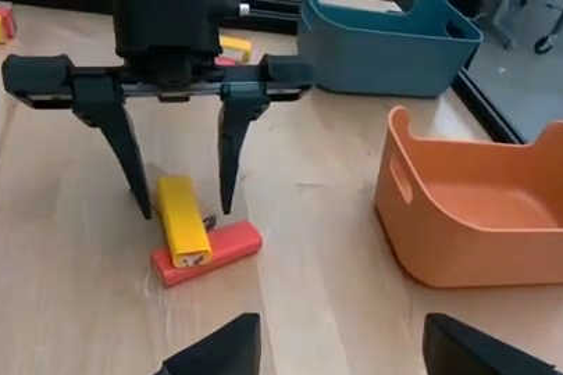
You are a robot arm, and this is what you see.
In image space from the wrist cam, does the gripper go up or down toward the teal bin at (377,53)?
up
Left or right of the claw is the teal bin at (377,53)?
right
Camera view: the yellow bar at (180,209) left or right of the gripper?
left
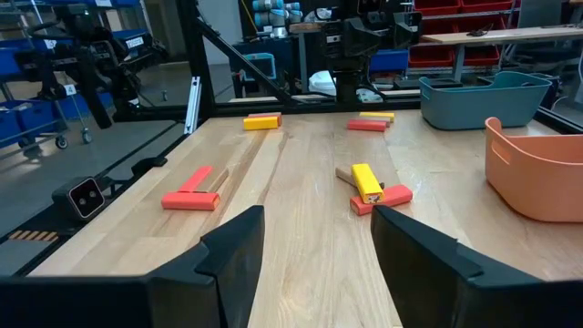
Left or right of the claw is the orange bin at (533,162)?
right
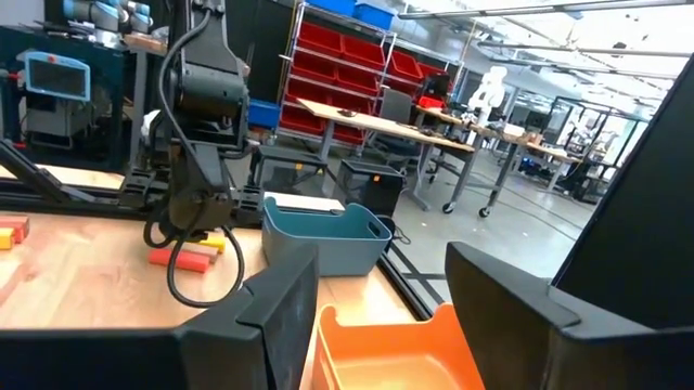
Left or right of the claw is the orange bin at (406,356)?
right
